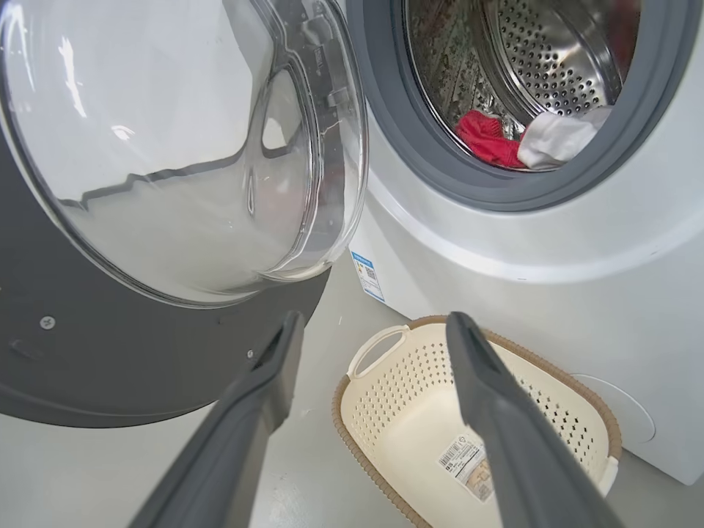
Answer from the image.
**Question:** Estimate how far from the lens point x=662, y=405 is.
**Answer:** Maybe 34.9 cm.

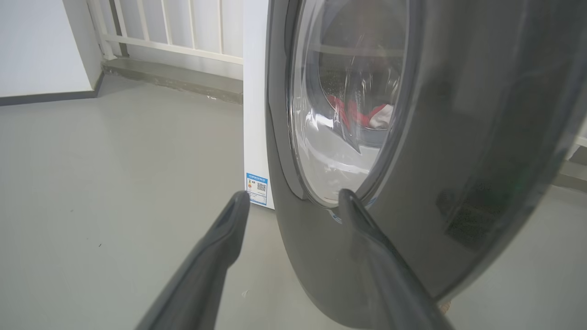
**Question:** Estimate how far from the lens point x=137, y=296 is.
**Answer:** Maybe 50.5 cm.

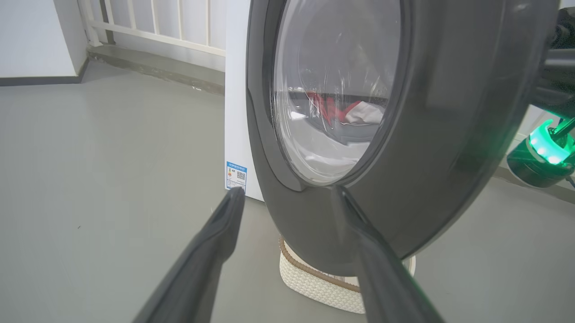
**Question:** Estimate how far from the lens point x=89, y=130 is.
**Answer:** Maybe 93.5 cm.

